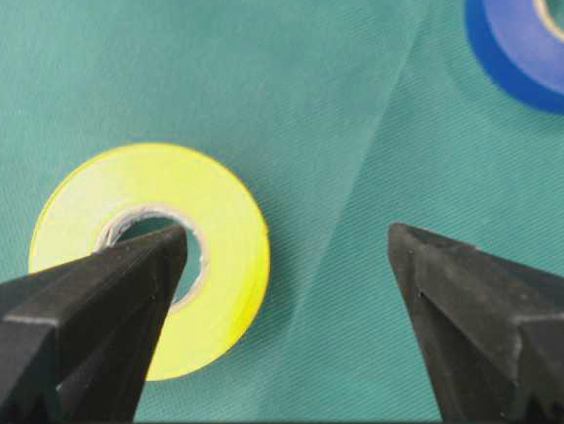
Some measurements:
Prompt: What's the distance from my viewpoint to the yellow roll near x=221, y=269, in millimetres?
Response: 195

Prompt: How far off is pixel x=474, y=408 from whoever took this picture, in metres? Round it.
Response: 0.11

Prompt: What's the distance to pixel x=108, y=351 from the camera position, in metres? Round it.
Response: 0.13

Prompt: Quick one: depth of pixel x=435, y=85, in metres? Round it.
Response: 0.23

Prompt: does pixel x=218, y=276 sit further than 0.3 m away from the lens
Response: Nope

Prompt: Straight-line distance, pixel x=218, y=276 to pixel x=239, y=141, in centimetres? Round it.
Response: 5

